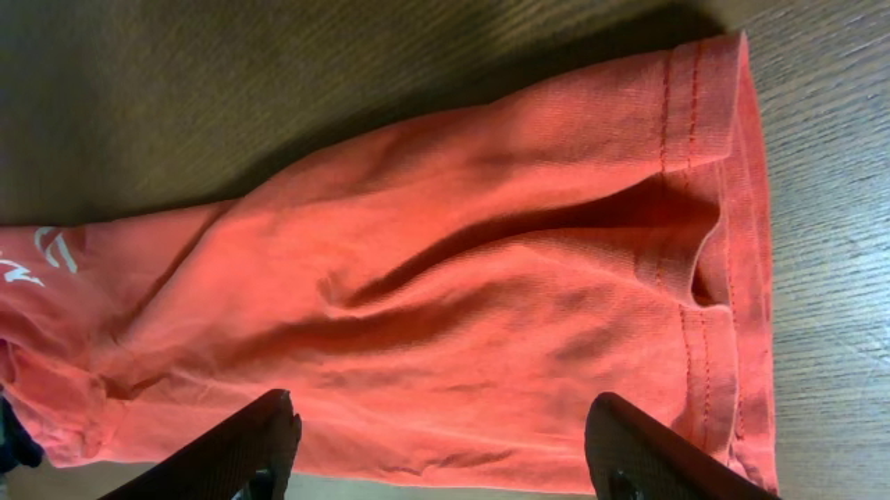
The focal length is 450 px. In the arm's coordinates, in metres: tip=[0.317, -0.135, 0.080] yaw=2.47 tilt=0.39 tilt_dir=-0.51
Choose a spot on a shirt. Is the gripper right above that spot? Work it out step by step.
Shirt: at (459, 278)
Where the gripper would land: (523, 256)
Error right in the image ≈ -0.025 m
Error up in the image ≈ -0.019 m
Image right, in the arm's axes = (cos(yaw), sin(yaw)) = (cos(2.47), sin(2.47)) = (-0.783, 0.622)
Image up, in the arm's axes = (-sin(yaw), cos(yaw)) = (-0.622, -0.783)
Move = error right × image right + error up × image up = -0.025 × (-0.783, 0.622) + (-0.019) × (-0.622, -0.783) = (0.031, -0.001) m
Target = tip + move = (0.317, -0.135) + (0.031, -0.001) = (0.348, -0.136) m
Distance to move = √(0.031² + (-0.001)²) = 0.031 m
Lined up (within 0.02 m)? 0.031 ≥ 0.02, so no
